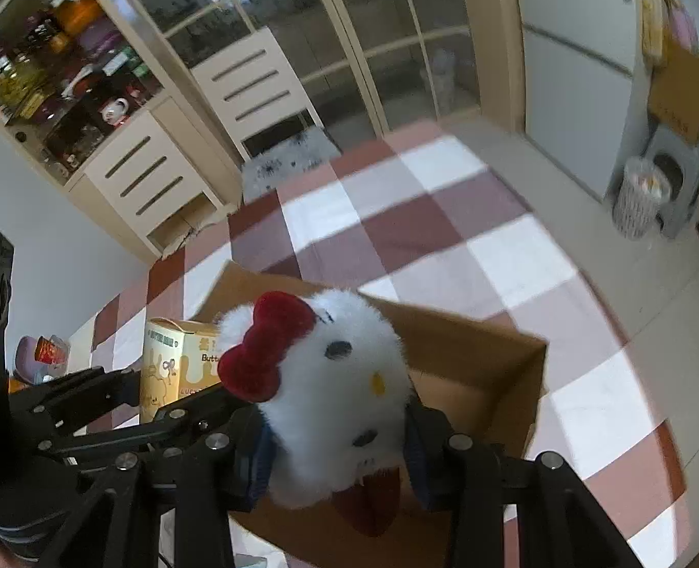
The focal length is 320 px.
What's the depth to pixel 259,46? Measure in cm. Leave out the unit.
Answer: 91.1
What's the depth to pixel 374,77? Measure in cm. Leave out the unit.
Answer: 137.9
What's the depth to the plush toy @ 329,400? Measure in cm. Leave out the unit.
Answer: 8.8
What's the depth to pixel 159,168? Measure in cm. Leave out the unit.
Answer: 94.2
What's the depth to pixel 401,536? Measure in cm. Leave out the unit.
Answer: 17.1
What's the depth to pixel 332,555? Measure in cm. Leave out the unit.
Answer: 12.4
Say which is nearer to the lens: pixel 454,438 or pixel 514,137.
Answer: pixel 454,438
